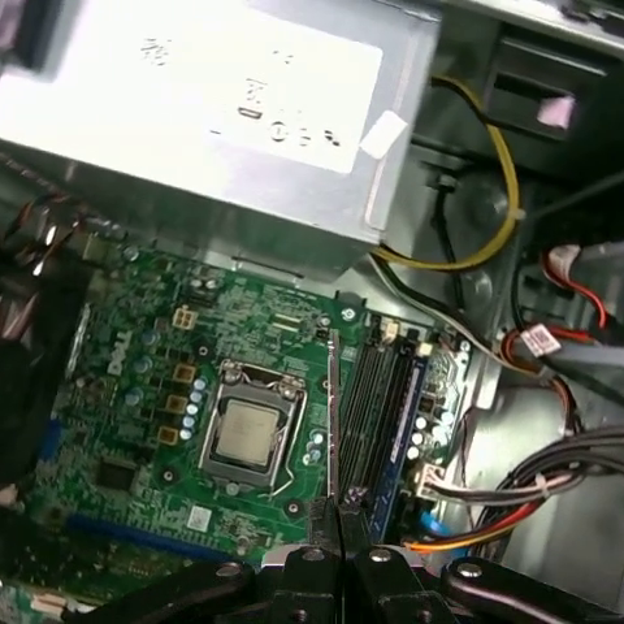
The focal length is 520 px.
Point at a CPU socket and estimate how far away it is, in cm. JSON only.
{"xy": [259, 406], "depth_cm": 29.8}
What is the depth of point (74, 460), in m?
0.30
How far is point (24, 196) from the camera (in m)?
0.23
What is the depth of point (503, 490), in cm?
25.9
